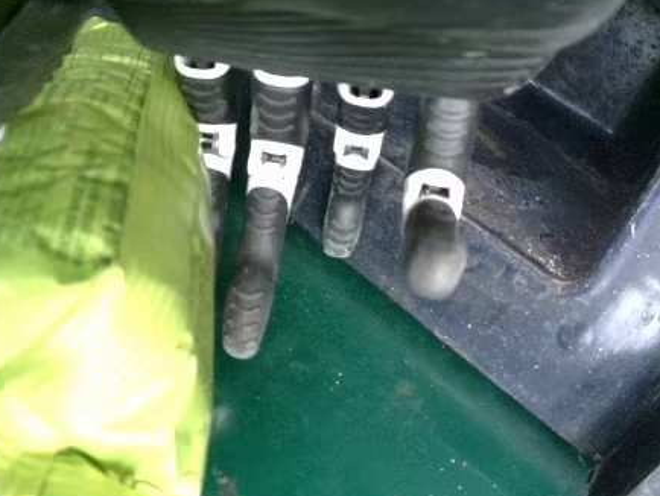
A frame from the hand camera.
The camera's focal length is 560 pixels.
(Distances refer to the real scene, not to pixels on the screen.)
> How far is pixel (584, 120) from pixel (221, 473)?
16.2 in.
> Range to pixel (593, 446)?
5.7 in.
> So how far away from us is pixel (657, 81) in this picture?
14.9 in.
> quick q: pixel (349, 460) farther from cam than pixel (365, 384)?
No.
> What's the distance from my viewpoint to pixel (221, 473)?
4.4 in.
